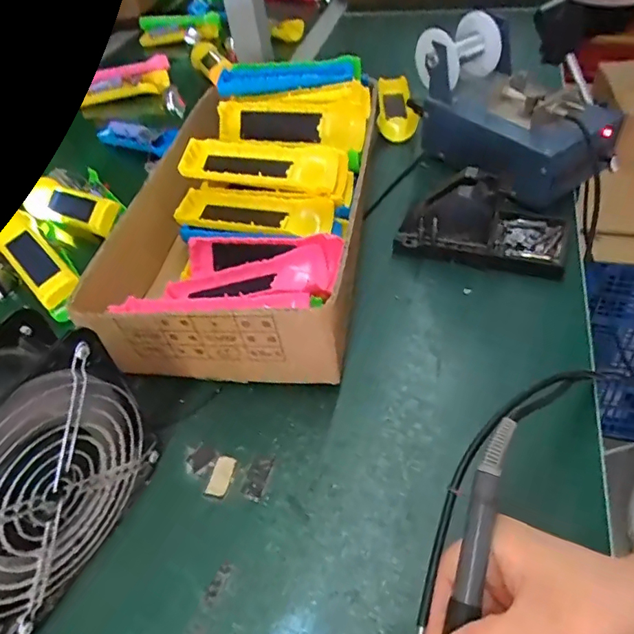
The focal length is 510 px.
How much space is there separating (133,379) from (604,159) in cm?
51.2

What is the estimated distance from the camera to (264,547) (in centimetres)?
34.3

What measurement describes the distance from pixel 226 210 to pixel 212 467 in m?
0.277

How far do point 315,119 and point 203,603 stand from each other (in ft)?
1.469

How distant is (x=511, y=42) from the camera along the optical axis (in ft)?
1.933

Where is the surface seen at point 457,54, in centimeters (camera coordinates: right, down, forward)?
(15.0, -28.0, 55.0)

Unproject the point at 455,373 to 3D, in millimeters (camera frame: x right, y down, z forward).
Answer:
(114, 47, 425)

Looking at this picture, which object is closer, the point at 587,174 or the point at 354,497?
the point at 354,497

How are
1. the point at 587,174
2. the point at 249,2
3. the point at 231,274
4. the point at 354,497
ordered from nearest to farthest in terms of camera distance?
the point at 354,497 → the point at 231,274 → the point at 587,174 → the point at 249,2

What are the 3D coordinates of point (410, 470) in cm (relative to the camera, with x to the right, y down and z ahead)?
(6.7, 11.0, 36.9)

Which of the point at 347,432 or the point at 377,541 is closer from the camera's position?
the point at 377,541

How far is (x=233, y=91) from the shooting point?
0.605 meters

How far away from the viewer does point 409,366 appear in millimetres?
431

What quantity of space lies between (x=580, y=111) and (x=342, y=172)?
248 mm

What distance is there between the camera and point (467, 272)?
0.498m

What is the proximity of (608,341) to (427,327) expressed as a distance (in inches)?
25.64

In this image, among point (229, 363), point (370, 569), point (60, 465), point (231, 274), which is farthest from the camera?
point (231, 274)

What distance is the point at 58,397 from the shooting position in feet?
0.939

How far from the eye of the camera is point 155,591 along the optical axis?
0.331 m

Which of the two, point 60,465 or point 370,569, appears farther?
point 370,569

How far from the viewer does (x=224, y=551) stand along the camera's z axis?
0.343 meters

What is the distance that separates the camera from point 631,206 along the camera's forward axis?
1022 millimetres

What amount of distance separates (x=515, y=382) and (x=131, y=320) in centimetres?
30.6
